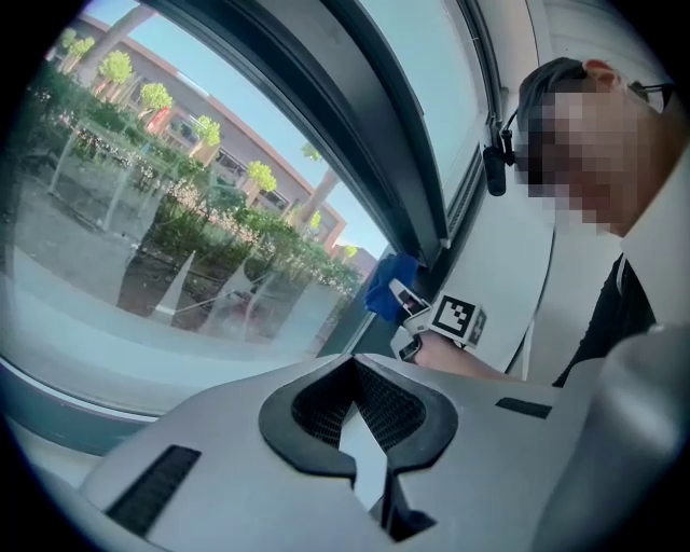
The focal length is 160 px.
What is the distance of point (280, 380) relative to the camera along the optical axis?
6.9 centimetres

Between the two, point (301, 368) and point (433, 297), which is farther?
point (433, 297)

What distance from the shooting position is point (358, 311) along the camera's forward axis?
0.47 metres

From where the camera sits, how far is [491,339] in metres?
0.30

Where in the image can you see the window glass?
(162, 215)

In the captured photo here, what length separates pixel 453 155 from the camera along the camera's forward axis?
0.39 metres

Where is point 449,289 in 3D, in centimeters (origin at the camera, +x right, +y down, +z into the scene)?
(27.4, 4.2, 40.5)

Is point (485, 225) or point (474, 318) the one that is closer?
point (474, 318)

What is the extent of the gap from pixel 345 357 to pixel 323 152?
0.850ft

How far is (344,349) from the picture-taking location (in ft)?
1.49

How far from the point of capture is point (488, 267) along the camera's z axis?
360mm

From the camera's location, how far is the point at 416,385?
6.2 centimetres

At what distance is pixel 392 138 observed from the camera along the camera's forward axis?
166 mm

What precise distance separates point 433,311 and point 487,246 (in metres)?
0.33

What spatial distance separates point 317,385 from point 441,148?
54.2cm

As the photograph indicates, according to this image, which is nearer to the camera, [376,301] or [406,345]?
[406,345]

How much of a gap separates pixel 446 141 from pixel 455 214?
0.702 feet

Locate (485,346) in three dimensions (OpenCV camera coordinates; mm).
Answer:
(324, 172, 301)
